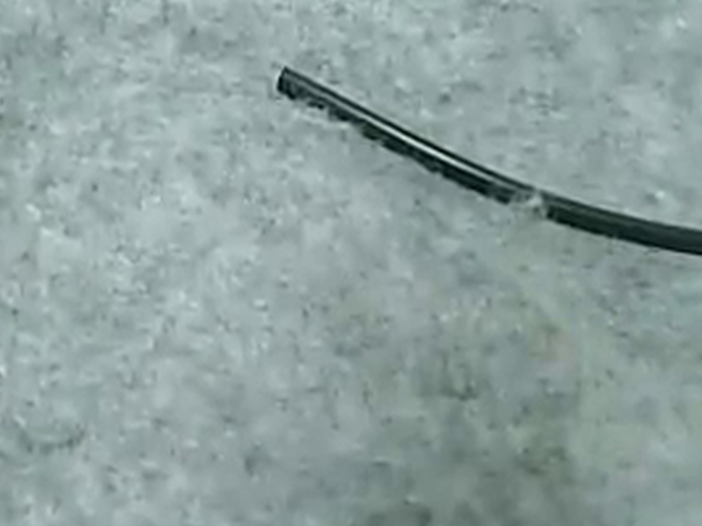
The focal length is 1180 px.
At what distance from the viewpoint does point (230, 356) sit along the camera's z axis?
18.1 cm

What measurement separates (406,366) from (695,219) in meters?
0.064

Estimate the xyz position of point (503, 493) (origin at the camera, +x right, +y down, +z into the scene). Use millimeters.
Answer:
(23, 35, 183)

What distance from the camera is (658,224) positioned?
0.691 ft

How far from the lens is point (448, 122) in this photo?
0.707ft

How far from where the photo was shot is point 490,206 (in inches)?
8.15

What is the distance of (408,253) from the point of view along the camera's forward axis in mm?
198

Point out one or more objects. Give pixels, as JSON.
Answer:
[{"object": "thin cord", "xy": [613, 219]}]

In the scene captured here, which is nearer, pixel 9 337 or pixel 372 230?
pixel 9 337

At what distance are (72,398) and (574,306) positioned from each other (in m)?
0.084

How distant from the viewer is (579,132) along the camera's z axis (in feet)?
0.729

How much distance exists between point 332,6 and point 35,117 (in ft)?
0.196

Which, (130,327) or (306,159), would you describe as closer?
(130,327)

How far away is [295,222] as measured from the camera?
0.195 metres

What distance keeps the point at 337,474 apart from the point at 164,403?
0.028 meters

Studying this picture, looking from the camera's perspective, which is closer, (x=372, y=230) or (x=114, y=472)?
(x=114, y=472)

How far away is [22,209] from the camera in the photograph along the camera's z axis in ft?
0.599

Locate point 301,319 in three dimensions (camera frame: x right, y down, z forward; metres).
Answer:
(-0.008, 0.009, 0.187)
